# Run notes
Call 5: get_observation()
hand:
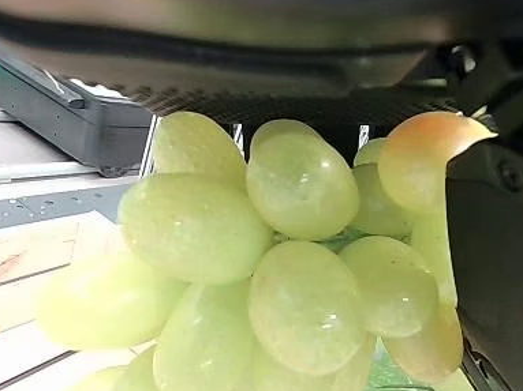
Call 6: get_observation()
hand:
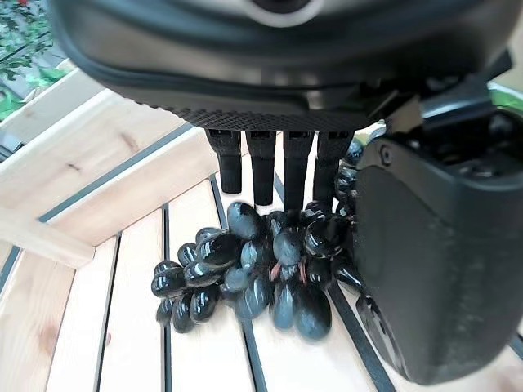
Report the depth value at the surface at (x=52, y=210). 272 mm
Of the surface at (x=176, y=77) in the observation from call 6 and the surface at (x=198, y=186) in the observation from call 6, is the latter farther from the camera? Yes
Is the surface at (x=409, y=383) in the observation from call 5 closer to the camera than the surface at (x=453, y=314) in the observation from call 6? No
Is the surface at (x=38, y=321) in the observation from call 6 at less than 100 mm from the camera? No
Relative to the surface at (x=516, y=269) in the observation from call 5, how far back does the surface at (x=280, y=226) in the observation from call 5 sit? 24 mm
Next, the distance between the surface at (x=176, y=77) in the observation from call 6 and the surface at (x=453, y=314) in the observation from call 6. 84 mm
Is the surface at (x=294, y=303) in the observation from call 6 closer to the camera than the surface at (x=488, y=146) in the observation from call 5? No
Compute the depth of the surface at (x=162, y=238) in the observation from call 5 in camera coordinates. 77 mm
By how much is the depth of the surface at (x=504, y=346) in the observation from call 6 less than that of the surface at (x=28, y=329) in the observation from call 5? 406 mm
